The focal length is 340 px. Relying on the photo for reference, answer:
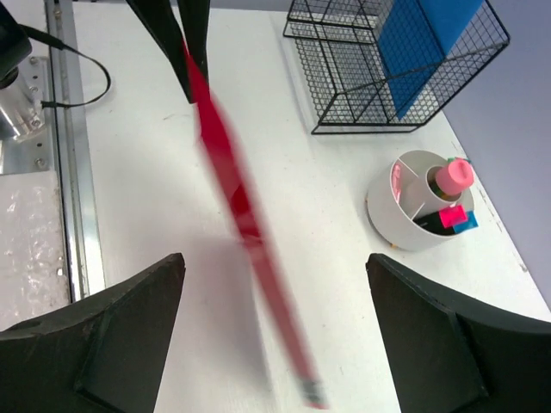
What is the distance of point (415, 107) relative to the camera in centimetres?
67.8

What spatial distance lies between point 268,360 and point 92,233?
283mm

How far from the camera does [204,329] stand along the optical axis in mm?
431

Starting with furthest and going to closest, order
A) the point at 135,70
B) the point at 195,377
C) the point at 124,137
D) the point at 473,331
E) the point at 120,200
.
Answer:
the point at 135,70 > the point at 124,137 > the point at 120,200 > the point at 195,377 > the point at 473,331

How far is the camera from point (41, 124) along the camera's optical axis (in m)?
0.470

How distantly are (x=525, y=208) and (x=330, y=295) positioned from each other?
409 millimetres

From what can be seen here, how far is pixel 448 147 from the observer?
0.694 m

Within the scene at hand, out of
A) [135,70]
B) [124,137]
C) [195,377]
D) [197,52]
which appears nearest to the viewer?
[197,52]

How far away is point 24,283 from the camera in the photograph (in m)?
0.392

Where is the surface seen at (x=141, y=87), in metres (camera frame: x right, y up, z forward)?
(-0.226, 0.199, 0.551)

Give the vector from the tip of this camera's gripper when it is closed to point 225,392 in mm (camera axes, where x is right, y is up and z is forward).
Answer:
(-63, -200, 260)

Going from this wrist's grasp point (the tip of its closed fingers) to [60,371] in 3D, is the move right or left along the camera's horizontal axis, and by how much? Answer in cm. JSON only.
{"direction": "left", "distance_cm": 4.0}

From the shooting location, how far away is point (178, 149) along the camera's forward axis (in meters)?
0.523

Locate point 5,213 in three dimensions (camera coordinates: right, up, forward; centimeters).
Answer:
(-34.1, -0.6, 41.6)

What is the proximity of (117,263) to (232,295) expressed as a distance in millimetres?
154

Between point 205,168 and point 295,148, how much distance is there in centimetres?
16.1

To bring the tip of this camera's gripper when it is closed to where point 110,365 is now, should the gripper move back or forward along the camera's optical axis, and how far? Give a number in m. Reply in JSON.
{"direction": "back", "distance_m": 0.065}

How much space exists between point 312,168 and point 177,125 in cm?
23.1

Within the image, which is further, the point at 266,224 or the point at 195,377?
the point at 266,224

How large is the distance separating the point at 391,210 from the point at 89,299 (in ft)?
1.499

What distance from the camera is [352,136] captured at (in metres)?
0.633

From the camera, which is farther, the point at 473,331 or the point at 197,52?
the point at 197,52

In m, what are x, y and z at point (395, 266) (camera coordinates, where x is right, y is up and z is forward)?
(0.042, -0.021, 0.121)

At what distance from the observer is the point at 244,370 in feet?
1.390

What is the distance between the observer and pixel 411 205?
0.505 meters

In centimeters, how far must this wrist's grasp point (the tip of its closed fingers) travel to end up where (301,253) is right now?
36.5
